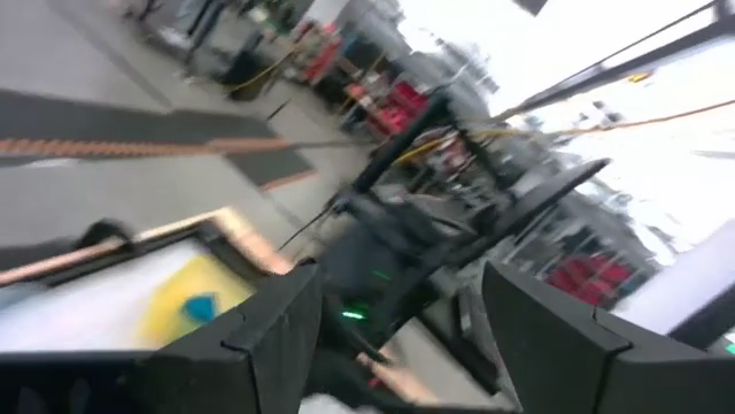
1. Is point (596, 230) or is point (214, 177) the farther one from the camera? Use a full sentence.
For point (596, 230) versus point (214, 177), the deeper object is point (596, 230).
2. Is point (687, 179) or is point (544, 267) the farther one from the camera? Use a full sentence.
For point (687, 179) versus point (544, 267), the deeper object is point (544, 267).
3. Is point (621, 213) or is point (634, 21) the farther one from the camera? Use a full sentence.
For point (621, 213) versus point (634, 21), the deeper object is point (621, 213).
